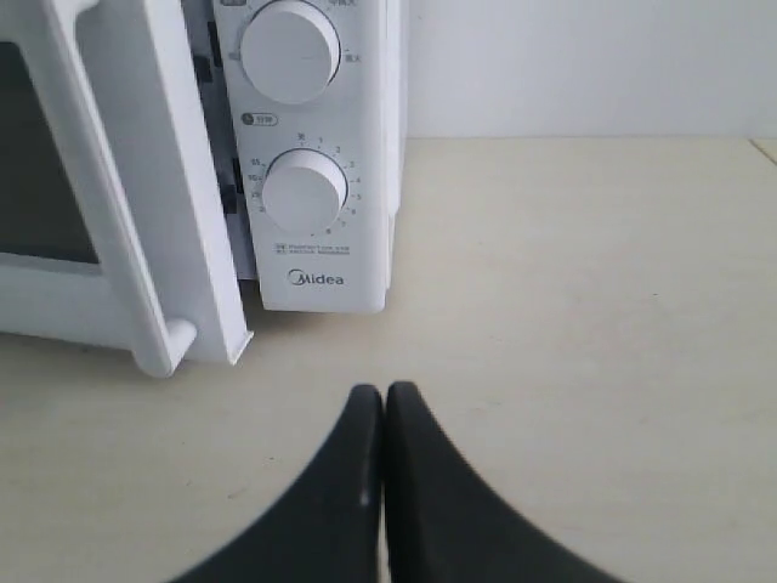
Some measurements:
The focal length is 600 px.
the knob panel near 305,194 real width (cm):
4.4
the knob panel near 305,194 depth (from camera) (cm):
32.3
